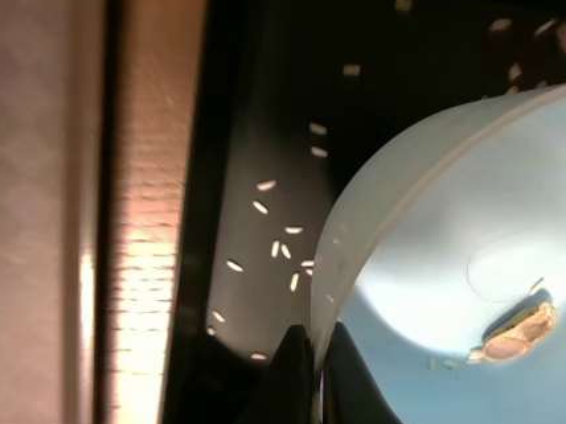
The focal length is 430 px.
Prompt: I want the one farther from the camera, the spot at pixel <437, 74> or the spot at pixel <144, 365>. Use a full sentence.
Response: Between the spot at pixel <437, 74> and the spot at pixel <144, 365>, the more distant from the lens is the spot at pixel <144, 365>.

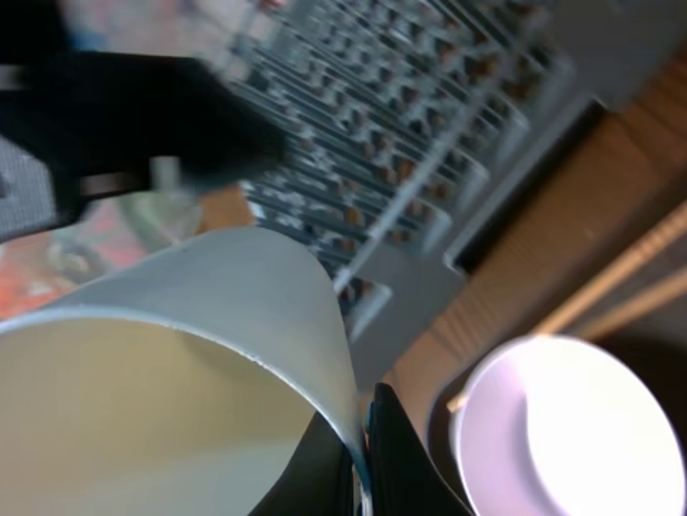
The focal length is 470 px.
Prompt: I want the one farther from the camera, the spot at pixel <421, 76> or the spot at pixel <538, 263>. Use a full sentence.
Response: Between the spot at pixel <421, 76> and the spot at pixel <538, 263>, the more distant from the lens is the spot at pixel <421, 76>.

